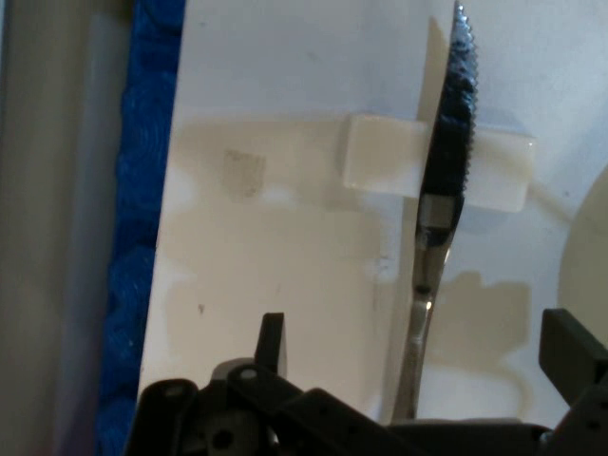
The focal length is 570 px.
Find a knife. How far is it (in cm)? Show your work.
Position in the image: (439, 238)
Opposite edges: (418, 209), (459, 216)
Apparent size = √((459 - 418)² + (216 - 209)²) = 42 px
Real size ≈ 1.7 cm
Distance = focal length × real size / apparent size = 570 × 1.7 / 42 = 23.1 cm
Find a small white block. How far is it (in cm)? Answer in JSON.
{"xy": [381, 167], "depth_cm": 24.0}
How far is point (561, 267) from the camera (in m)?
0.248
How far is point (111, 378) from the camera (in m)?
0.542
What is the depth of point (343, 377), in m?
0.274
